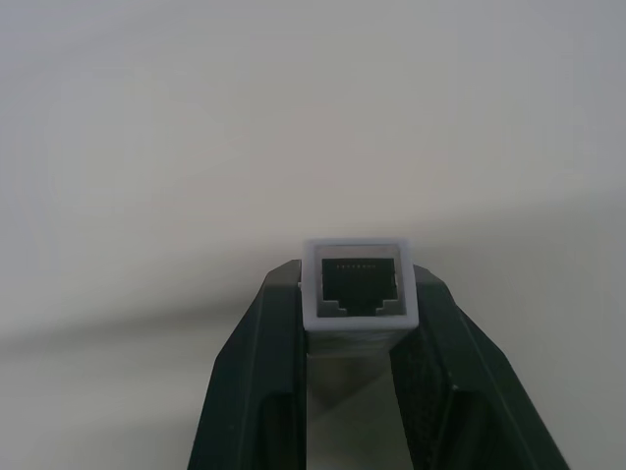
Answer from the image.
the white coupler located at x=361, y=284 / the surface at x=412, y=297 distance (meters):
0.010
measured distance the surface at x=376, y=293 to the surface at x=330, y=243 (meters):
0.013
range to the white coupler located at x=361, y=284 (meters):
0.073
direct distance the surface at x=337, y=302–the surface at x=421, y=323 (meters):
0.016
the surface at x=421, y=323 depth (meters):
0.070
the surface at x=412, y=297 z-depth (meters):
0.072
